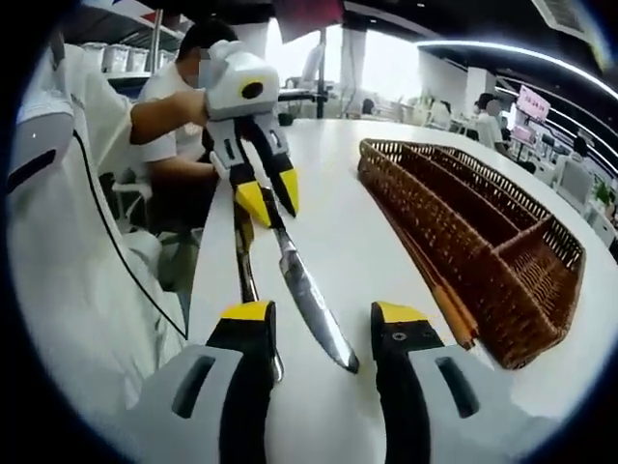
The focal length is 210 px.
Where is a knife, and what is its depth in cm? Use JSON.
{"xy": [321, 321], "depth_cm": 12.2}
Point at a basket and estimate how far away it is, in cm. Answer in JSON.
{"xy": [484, 258], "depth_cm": 10.9}
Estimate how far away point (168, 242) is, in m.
1.046
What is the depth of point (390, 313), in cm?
9.1
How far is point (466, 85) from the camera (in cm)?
351.7
